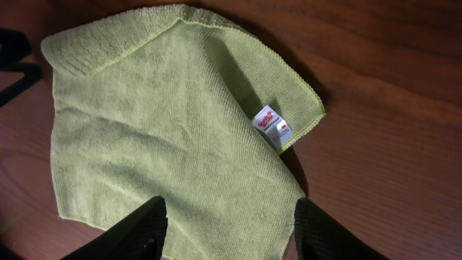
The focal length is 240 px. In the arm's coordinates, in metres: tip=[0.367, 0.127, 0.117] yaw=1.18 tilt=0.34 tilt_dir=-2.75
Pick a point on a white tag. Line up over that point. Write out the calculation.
White tag: pixel (268, 122)
Where the gripper would land: (262, 143)
Error right in the picture ~ 0.004 m
Error up in the picture ~ 0.019 m
Picture right, in the arm's axes = (cos(yaw), sin(yaw)) = (cos(1.18), sin(1.18)) = (0.381, 0.925)
Picture up, in the arm's axes = (-sin(yaw), cos(yaw)) = (-0.925, 0.381)
Move = error right * picture right + error up * picture up = 0.004 * (0.381, 0.925) + 0.019 * (-0.925, 0.381) = (-0.016, 0.011) m
Target = tip + move = (0.367, 0.127) + (-0.016, 0.011) = (0.351, 0.138) m
Distance to move = sqrt((-0.016)**2 + 0.011**2) = 0.019 m
Already lined up (within 0.02 m)? 0.019 < 0.02, so yes
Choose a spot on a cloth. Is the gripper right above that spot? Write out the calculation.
Cloth: pixel (167, 78)
Where the gripper would land: (262, 143)
Error right in the picture ~ -0.091 m
Error up in the picture ~ 0.058 m
Picture right, in the arm's axes = (cos(yaw), sin(yaw)) = (cos(1.18), sin(1.18)) = (0.381, 0.925)
Picture up, in the arm's axes = (-sin(yaw), cos(yaw)) = (-0.925, 0.381)
Move = error right * picture right + error up * picture up = -0.091 * (0.381, 0.925) + 0.058 * (-0.925, 0.381) = (-0.088, -0.062) m
Target = tip + move = (0.367, 0.127) + (-0.088, -0.062) = (0.279, 0.065) m
Distance to move = sqrt((-0.088)**2 + (-0.062)**2) = 0.108 m
Lined up (within 0.02 m)? 0.108 >= 0.02, so no
